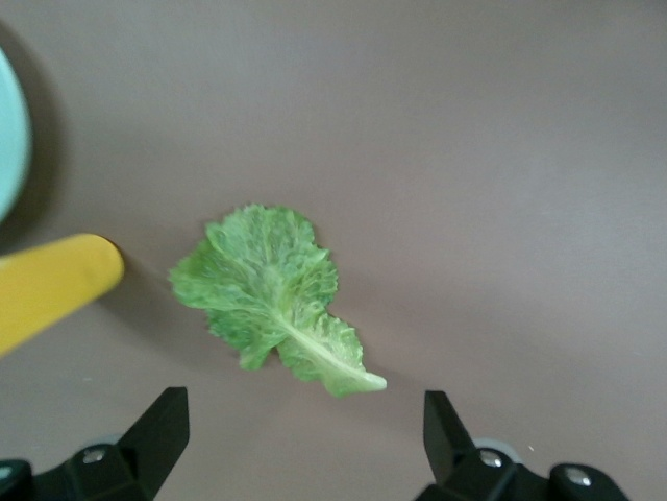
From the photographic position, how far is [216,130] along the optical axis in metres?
0.292

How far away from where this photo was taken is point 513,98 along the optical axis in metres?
0.289

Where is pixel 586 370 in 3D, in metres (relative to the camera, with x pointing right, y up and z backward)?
(0.208, -0.098, -0.333)

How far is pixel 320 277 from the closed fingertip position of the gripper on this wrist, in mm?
149

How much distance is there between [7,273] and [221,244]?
12.4 centimetres

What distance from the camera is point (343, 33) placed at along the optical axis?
27.9cm

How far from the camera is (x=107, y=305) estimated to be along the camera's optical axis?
32.0 centimetres

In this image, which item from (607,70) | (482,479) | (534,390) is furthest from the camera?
(534,390)

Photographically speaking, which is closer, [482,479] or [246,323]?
[482,479]

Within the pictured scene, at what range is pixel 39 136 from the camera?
0.958 ft

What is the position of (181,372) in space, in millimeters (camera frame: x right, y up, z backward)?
(-127, -99, -331)

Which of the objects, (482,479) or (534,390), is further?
(534,390)

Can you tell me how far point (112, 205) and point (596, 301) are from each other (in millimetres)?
386

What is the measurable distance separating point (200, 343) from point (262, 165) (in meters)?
0.152

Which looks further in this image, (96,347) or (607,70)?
(96,347)

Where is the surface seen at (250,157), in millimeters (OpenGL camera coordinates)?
(-63, 70, -296)

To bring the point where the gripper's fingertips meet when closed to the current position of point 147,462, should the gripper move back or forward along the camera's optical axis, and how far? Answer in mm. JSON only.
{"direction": "back", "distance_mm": 46}

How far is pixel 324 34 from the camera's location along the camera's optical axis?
279 mm

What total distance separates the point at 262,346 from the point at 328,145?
0.516 feet

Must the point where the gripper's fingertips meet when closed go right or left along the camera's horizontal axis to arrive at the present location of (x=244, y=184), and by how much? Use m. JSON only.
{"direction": "left", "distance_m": 0.057}

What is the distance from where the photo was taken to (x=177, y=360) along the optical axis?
0.329 m

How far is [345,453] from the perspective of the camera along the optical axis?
347mm

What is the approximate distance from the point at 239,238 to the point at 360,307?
0.353 ft

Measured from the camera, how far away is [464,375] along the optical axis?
0.333 m

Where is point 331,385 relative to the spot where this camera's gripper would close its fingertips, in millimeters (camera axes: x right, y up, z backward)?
(8, -42, -143)

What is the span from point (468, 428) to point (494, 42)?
0.999 feet

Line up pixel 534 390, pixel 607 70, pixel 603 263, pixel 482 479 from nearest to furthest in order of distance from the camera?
pixel 482 479 → pixel 607 70 → pixel 603 263 → pixel 534 390
